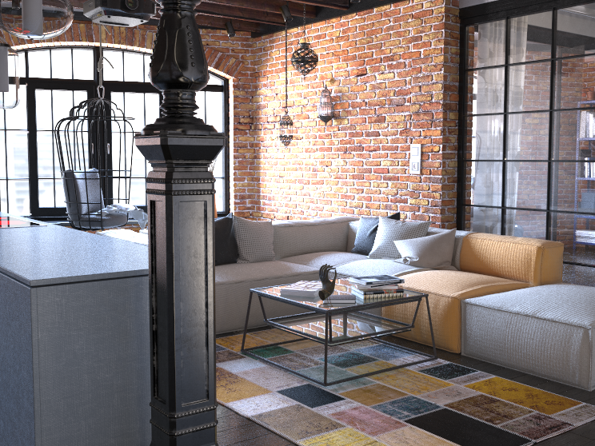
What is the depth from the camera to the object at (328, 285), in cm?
382.1
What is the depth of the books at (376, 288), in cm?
416.7
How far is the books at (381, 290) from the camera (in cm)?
414.6
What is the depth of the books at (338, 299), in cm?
395.6
